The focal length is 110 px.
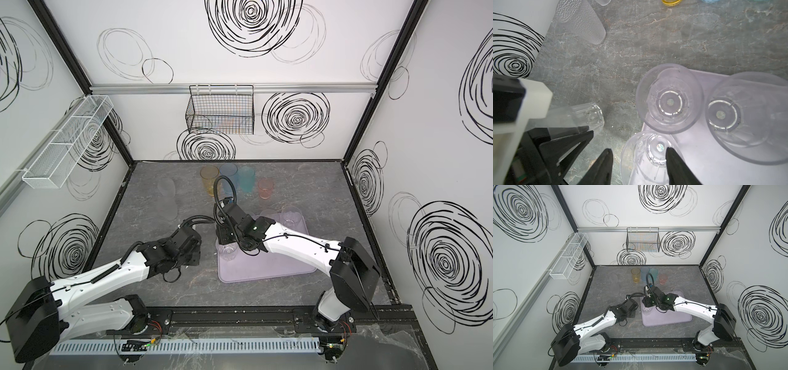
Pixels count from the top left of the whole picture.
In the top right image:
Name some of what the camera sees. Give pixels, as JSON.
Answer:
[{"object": "clear glass", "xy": [589, 116]}]

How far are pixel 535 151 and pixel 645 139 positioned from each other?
0.167 metres

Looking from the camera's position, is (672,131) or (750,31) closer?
(672,131)

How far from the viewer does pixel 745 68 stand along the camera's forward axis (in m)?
0.194

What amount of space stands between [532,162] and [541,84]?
0.255 ft

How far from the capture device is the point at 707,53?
8.54 inches

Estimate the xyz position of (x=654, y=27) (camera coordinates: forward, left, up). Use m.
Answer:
(0.263, -0.034, 0.148)

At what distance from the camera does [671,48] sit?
242 mm

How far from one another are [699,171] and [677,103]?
114mm

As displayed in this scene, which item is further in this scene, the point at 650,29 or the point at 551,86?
the point at 551,86

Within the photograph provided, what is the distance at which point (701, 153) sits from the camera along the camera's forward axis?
193 millimetres

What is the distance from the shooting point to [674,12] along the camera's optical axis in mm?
253

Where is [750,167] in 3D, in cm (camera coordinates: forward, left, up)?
(17.1, -17.0, -10.8)

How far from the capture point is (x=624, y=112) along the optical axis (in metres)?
0.254

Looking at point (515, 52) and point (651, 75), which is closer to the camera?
point (651, 75)

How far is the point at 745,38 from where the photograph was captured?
200mm

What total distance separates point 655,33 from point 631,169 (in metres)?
0.287

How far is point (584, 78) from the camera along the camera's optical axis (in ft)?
1.018
